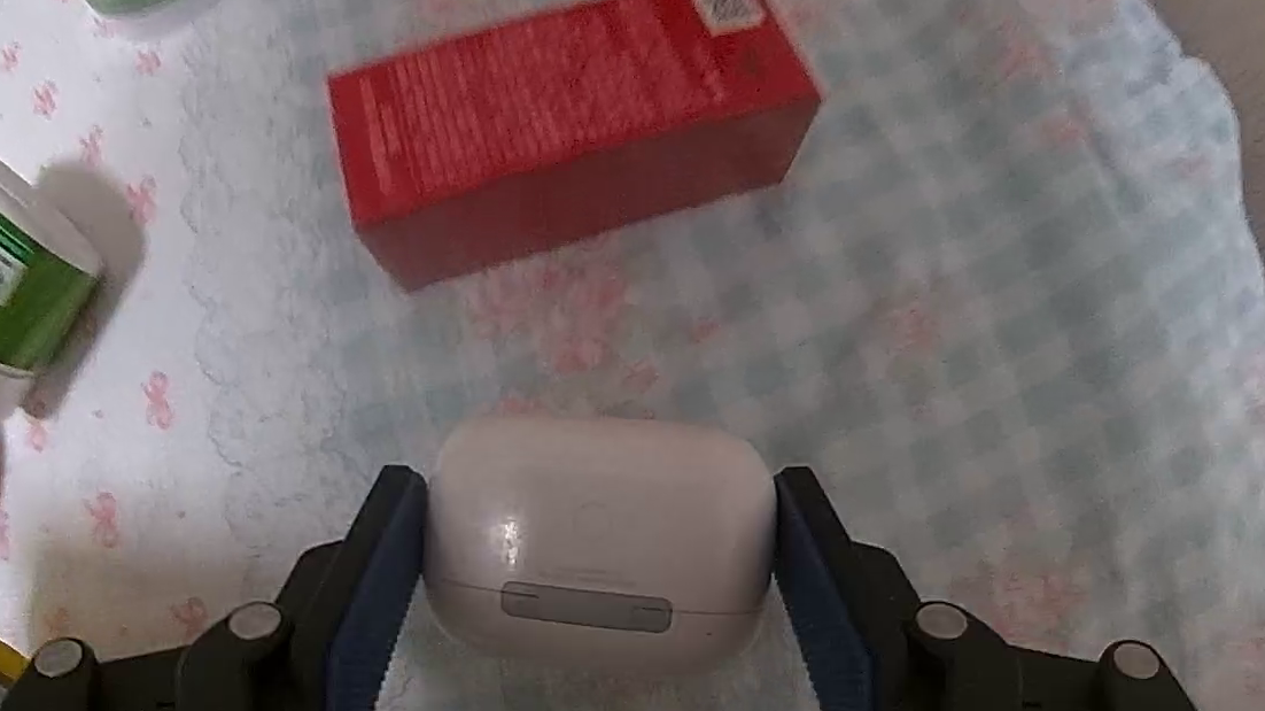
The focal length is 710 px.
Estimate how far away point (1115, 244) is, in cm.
16.8
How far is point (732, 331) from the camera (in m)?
0.164
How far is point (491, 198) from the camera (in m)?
0.144
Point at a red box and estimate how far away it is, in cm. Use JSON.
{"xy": [535, 132], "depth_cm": 14.1}
